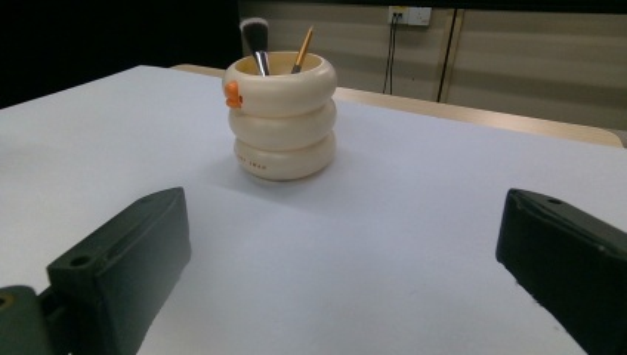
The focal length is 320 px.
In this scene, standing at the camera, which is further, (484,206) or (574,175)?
(574,175)

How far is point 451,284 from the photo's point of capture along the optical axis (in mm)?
208

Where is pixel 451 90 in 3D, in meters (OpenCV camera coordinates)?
(0.622, -0.387, 1.424)

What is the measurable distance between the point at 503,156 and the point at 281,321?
28.2cm

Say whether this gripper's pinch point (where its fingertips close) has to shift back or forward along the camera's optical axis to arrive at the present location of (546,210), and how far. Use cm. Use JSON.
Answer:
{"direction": "back", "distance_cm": 3.7}

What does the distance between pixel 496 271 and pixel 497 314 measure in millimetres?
34

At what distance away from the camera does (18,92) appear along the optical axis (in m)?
0.87

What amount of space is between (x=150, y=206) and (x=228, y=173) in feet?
0.81

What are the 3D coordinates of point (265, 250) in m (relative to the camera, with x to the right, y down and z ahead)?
(-0.035, 0.054, 0.237)

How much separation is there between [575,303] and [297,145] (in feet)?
0.76

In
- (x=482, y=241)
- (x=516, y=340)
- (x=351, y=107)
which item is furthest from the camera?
(x=351, y=107)

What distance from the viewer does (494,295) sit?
201mm

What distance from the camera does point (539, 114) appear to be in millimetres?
1319

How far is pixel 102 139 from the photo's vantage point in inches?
15.28

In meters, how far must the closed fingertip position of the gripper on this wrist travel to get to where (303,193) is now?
0.18

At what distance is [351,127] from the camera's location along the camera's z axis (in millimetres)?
396

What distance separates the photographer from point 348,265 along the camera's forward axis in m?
0.22

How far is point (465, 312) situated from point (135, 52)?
1.31 metres

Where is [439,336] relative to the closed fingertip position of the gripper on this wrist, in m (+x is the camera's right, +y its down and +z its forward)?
(0.063, 0.082, 0.068)

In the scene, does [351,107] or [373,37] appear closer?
[351,107]

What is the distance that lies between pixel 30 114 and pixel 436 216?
56.1 centimetres

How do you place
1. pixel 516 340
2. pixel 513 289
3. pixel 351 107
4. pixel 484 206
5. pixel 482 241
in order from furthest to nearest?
pixel 351 107, pixel 484 206, pixel 482 241, pixel 513 289, pixel 516 340

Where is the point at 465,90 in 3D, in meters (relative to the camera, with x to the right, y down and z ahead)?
(0.670, -0.381, 1.400)

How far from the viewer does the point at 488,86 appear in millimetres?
1349

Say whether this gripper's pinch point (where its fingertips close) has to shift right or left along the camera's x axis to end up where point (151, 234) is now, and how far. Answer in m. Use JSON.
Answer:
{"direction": "left", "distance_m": 0.045}

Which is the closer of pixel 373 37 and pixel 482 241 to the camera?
pixel 482 241

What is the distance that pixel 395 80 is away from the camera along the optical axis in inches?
58.71
